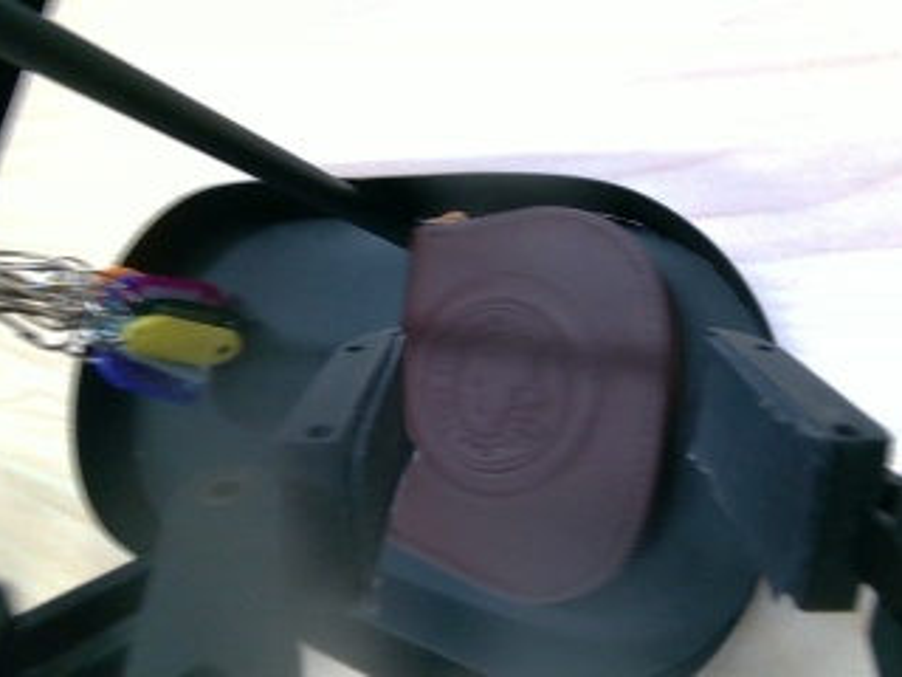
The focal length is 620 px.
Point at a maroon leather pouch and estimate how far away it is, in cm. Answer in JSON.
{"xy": [536, 410], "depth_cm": 16.5}
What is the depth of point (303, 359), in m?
0.251
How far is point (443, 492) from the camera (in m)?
0.175
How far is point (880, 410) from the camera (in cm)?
15.5
